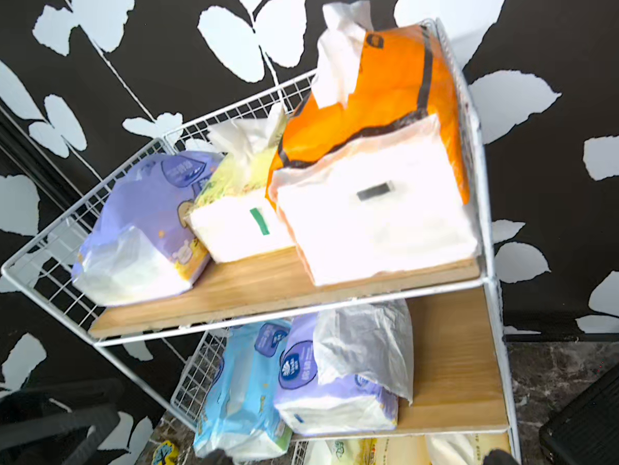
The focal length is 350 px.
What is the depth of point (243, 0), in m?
0.377
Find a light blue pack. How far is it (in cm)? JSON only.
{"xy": [241, 426], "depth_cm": 30.3}
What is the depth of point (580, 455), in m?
0.394
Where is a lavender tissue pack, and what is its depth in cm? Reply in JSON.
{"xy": [141, 254], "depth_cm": 22.7}
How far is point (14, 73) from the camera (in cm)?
52.5
